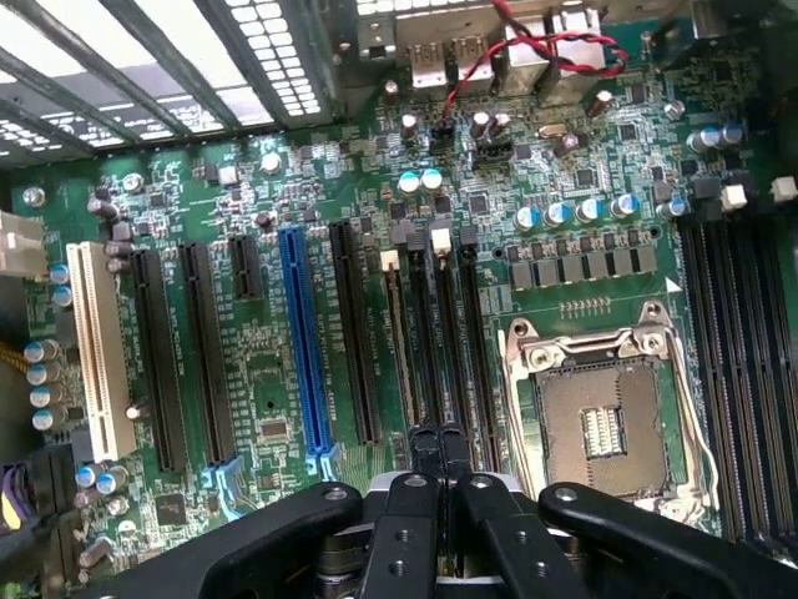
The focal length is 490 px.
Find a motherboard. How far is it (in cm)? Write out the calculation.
Position in the image: (264, 305)
Edge pixels: (29, 317), (686, 277)
Span in pixels = sqrt((686 - 29)^2 + (317 - 277)^2) = 658 px
Actual span: about 27.7 cm
Distance from the camera = focal length * actual span / span in pixels = 490 * 27.7 / 658 = 20.6 cm
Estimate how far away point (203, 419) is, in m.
0.196
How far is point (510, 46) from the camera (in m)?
0.176
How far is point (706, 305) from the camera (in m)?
0.200
